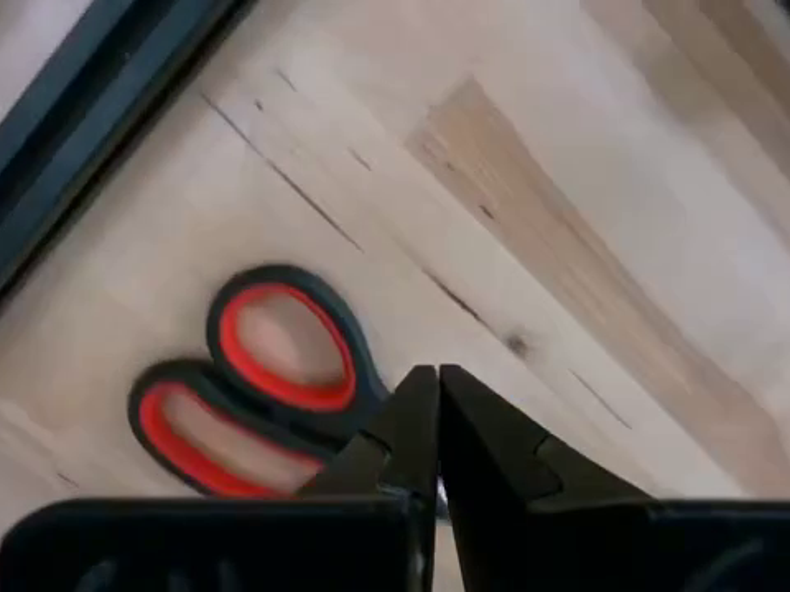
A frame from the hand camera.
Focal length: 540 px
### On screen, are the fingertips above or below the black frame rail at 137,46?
below

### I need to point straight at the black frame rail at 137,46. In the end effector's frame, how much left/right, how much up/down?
left 7 centimetres, up 7 centimetres

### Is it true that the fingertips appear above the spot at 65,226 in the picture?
no

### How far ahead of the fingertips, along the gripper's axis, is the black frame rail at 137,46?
approx. 3 centimetres

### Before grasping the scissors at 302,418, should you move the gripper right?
no

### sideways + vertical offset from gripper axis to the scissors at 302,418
left 4 centimetres, down 3 centimetres

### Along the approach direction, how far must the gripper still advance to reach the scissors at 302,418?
approx. 4 centimetres

